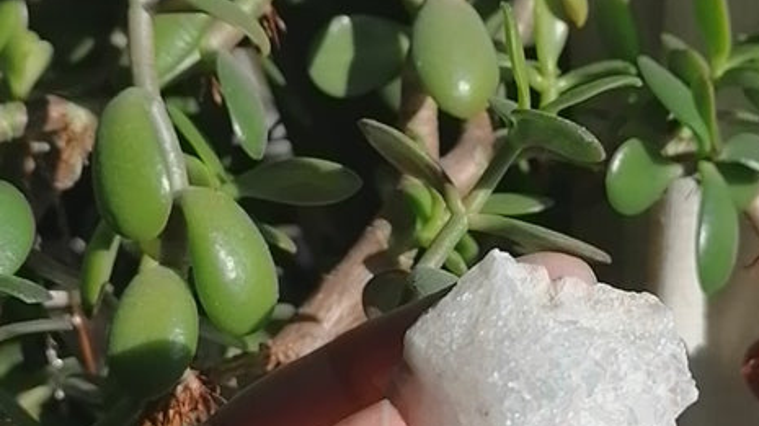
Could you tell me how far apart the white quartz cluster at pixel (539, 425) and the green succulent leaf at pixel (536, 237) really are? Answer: 0.052 m
